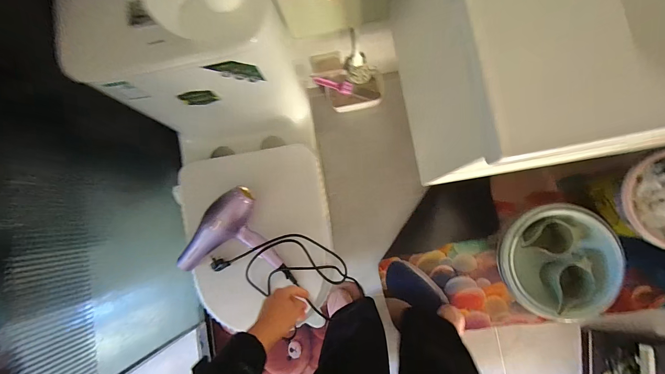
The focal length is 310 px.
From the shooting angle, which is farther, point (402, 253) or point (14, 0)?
point (402, 253)

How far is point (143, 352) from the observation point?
87.8 centimetres

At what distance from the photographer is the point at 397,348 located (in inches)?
36.65

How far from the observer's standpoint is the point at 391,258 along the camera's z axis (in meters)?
1.159

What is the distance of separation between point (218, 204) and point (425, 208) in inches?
29.33

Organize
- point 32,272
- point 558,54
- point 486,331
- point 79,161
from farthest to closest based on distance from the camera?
point 486,331 > point 558,54 > point 79,161 > point 32,272

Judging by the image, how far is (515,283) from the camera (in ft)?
3.127

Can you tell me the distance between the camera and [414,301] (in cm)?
111.6

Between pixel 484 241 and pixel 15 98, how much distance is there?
1405mm

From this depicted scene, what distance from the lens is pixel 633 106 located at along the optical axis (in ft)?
2.712

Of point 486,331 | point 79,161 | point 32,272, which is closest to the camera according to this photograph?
point 32,272

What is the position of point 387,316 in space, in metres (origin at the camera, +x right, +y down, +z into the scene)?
(0.197, 0.463, 1.098)

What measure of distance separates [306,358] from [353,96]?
3.326ft

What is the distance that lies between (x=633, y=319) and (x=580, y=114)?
0.758 meters

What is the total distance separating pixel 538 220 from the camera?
1017mm

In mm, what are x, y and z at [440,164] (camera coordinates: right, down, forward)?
(287, -59, 815)

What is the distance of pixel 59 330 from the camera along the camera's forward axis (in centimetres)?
67.6

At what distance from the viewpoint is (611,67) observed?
853mm

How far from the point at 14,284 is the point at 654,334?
179.6 centimetres

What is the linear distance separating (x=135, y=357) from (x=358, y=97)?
3.604 ft

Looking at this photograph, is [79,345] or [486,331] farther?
[486,331]

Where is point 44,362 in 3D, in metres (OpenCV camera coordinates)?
(-0.593, 0.361, 0.633)

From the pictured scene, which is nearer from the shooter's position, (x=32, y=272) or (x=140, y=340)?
(x=32, y=272)
